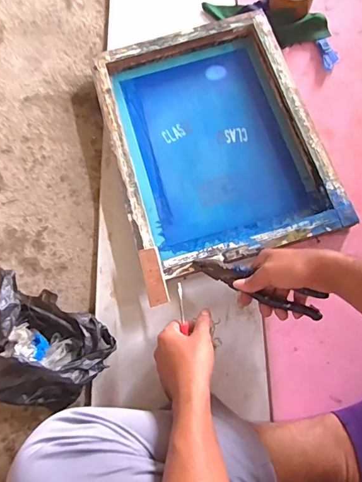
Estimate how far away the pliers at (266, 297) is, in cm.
56.8
